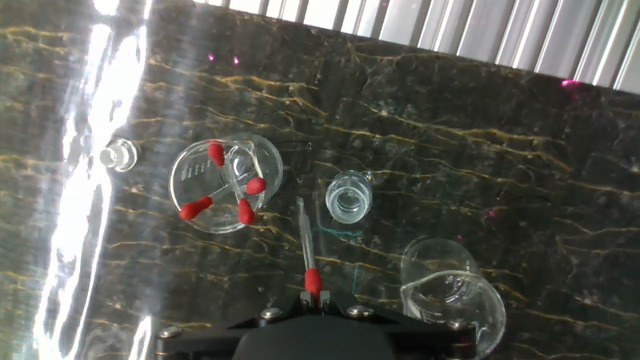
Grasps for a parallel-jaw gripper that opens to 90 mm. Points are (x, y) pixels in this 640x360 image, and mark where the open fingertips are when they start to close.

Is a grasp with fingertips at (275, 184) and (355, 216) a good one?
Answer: No

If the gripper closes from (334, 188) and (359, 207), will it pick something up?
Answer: No

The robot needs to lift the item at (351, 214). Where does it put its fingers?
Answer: [[316, 189], [379, 204]]

